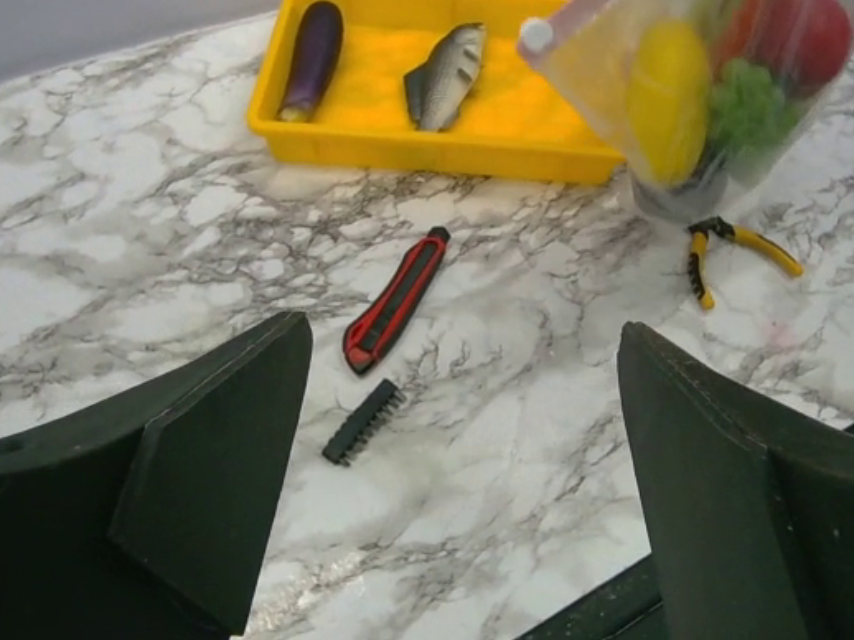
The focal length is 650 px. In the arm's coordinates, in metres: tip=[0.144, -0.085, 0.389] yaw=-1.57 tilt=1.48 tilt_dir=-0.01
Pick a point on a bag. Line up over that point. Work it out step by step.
Bag: pixel (699, 56)
Going straight down, the gripper lands at: (427, 581)
Gap right in the image: about 0.149 m
Gap up in the image: about 0.251 m
Image right, in the arm's axes = (cos(yaw), sin(yaw)) = (cos(-1.57), sin(-1.57)) = (0.001, -1.000)
Image up, in the arm's axes = (-sin(yaw), cos(yaw)) = (1.000, 0.001)
Move = gap right * image right + gap up * image up = 0.149 * (0.001, -1.000) + 0.251 * (1.000, 0.001) = (0.251, -0.149) m
New position = tip + move = (0.144, -0.085) + (0.251, -0.149) = (0.395, -0.234) m
Distance to move = sqrt(0.251^2 + (-0.149)^2) = 0.292 m
Lined up already (within 0.02 m)? 0.292 >= 0.02, so no
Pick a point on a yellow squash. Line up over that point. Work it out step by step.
Yellow squash: pixel (670, 81)
Going straight down, the gripper lands at: (427, 581)
Gap right in the image: about 0.131 m
Gap up in the image: about 0.237 m
Image right, in the arm's axes = (cos(yaw), sin(yaw)) = (cos(-1.57), sin(-1.57)) = (0.001, -1.000)
Image up, in the arm's axes = (-sin(yaw), cos(yaw)) = (1.000, 0.001)
Move = gap right * image right + gap up * image up = 0.131 * (0.001, -1.000) + 0.237 * (1.000, 0.001) = (0.237, -0.131) m
New position = tip + move = (0.144, -0.085) + (0.237, -0.131) = (0.381, -0.216) m
Distance to move = sqrt(0.237^2 + (-0.131)^2) = 0.271 m
Lined up already (within 0.02 m)? 0.271 >= 0.02, so no
